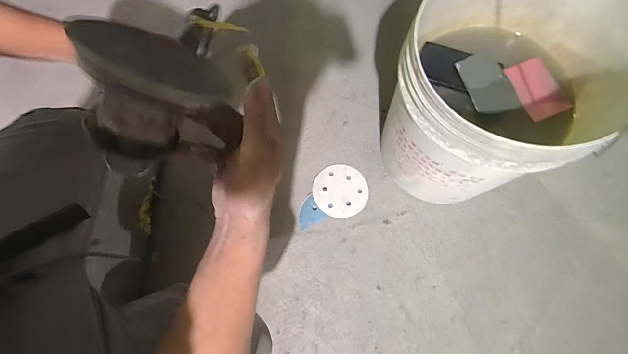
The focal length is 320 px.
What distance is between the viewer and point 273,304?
64.0 centimetres

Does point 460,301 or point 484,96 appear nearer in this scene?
point 484,96

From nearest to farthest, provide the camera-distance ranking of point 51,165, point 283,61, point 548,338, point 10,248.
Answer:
point 10,248 → point 51,165 → point 548,338 → point 283,61

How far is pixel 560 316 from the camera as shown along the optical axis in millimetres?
614

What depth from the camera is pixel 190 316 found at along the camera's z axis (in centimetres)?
27.6

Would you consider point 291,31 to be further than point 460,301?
Yes

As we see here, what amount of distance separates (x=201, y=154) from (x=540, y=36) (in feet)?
1.87

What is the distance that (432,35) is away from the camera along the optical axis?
21.11 inches

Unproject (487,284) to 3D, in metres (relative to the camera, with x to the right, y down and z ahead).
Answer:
(0.346, 0.214, 0.633)

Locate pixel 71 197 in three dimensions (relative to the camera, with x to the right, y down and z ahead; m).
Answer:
(-0.350, 0.030, 0.459)

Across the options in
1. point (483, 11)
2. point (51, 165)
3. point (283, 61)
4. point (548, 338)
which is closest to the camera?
point (51, 165)

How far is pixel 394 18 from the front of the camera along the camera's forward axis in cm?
80.9

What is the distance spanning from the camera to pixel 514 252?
65.2cm

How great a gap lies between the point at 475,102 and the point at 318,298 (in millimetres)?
461

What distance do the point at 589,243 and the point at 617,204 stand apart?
0.362 feet

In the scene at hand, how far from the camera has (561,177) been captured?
0.69 metres

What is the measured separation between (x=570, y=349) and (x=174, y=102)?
792 mm

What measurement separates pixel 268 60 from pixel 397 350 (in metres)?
0.69

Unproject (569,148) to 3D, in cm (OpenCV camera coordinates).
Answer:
(27.3, -3.1, 34.1)

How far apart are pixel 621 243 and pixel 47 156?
1.03 meters

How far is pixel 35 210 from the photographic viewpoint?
1.421 feet

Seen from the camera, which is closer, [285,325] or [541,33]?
[541,33]

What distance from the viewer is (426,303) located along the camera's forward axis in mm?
628
